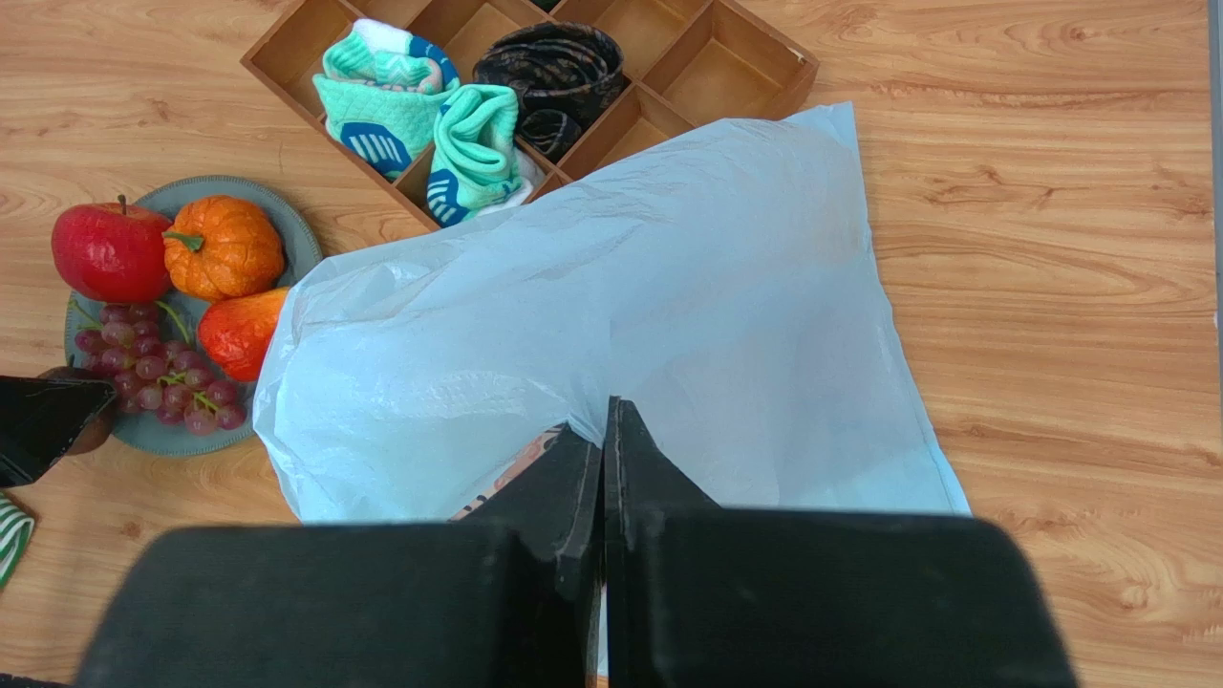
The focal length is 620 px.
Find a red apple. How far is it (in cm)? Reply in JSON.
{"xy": [108, 247], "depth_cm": 42.8}
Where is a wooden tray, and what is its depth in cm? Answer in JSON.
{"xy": [715, 65], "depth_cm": 46.9}
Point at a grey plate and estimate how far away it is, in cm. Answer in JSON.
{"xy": [141, 433], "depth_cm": 46.4}
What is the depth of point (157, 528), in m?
0.471
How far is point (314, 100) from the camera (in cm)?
50.5
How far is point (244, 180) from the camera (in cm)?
48.7
